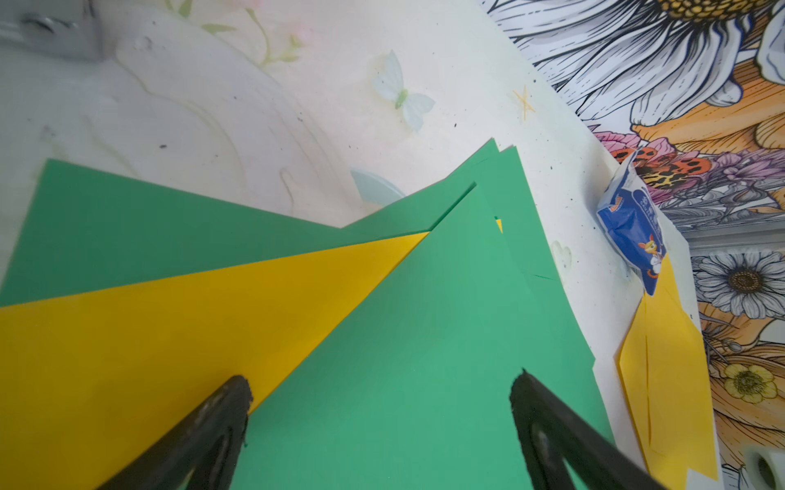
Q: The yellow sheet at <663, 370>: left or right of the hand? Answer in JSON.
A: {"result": "right"}
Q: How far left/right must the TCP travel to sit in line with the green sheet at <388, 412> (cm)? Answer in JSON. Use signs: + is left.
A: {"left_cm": -0.2}
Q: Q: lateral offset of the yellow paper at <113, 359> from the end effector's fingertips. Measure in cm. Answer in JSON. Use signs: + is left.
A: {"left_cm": 7.9}
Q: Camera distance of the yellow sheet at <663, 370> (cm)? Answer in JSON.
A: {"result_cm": 34.7}
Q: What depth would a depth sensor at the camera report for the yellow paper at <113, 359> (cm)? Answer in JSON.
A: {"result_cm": 8.0}
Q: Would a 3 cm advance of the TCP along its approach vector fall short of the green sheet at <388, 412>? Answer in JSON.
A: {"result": false}
